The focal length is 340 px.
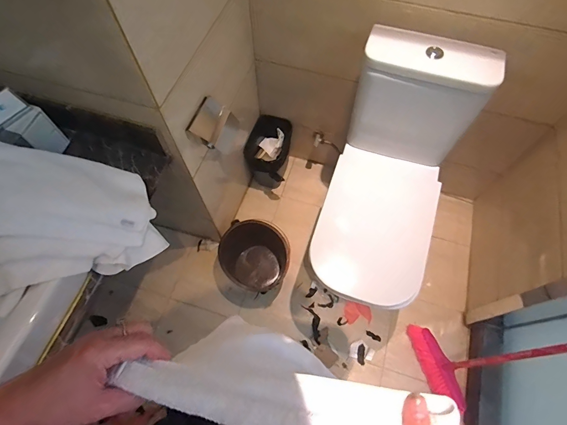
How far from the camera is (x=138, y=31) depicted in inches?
24.86

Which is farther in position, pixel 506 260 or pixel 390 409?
pixel 506 260

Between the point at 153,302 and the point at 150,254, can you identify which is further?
the point at 153,302

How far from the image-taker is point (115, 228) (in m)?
0.717

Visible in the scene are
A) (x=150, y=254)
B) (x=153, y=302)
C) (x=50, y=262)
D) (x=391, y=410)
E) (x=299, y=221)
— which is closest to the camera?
(x=391, y=410)

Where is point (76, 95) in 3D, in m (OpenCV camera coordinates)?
(-0.488, -0.275, 0.794)

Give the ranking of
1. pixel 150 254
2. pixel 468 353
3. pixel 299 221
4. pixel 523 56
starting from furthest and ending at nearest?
pixel 299 221 > pixel 468 353 > pixel 523 56 > pixel 150 254

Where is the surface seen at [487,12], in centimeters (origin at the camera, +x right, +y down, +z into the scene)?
(63.6, -62.4, 103.8)

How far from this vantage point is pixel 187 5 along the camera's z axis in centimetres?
73.2

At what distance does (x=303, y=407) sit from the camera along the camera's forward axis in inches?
11.54

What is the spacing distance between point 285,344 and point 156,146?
60.8 cm

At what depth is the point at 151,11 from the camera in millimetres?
641

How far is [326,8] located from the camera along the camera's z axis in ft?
3.684

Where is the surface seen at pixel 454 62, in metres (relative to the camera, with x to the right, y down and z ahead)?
(0.443, -0.390, 0.868)

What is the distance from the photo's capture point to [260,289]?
4.572 feet

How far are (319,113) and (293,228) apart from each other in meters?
0.516

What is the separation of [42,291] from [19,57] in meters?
0.667

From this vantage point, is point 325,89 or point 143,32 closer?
point 143,32

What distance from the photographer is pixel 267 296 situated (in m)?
1.384

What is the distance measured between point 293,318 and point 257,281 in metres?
0.212

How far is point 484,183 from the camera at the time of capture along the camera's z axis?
1408 mm

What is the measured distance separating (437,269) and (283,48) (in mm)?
1104

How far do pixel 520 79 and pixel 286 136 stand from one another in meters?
0.876
